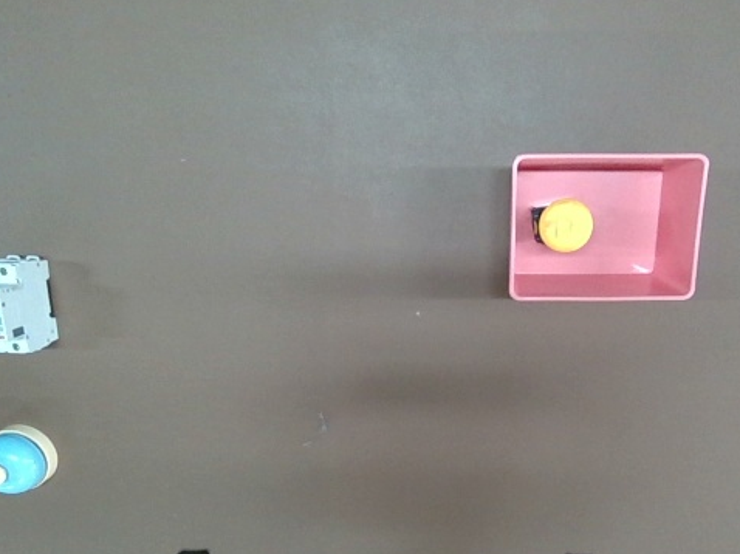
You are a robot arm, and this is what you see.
The pink box at x=643, y=198 would fall on which page of a book spread, left or right, if the image is printed as-is? right
Taking max over x of the image's centre point and the yellow cap at x=564, y=222, which would be picked, the object or the centre? the object
